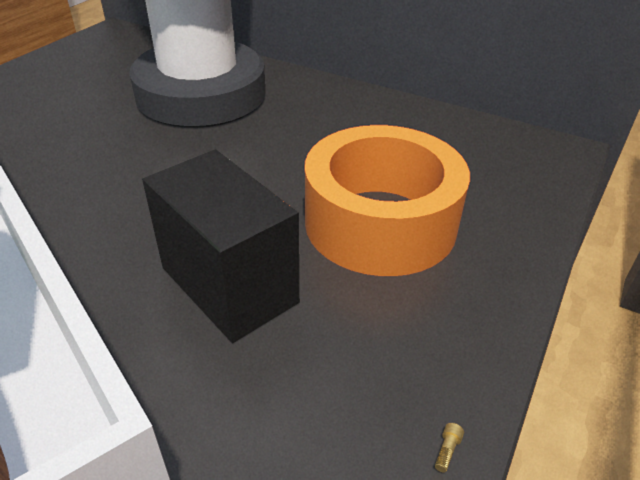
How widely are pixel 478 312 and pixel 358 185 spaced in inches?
5.40

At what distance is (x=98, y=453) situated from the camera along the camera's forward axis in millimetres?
194

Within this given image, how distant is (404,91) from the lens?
562 mm

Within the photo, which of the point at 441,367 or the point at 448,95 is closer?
the point at 441,367

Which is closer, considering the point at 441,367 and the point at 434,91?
the point at 441,367

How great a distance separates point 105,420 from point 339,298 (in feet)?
0.483

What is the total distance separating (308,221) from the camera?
0.386 meters

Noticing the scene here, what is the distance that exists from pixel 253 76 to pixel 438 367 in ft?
1.035

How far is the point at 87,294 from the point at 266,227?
0.137m

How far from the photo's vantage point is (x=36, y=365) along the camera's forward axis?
307mm

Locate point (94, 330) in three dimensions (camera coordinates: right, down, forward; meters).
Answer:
(-0.093, 0.037, 0.234)

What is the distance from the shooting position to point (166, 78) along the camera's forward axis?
0.498 m

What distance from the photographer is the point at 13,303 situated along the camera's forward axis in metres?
0.341

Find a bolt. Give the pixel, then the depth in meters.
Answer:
[449, 445], 0.271 meters

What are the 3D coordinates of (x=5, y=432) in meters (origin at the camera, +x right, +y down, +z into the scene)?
(-0.153, 0.094, 0.278)

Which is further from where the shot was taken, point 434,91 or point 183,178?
point 434,91

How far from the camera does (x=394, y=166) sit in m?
0.419

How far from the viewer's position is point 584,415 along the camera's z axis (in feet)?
3.480
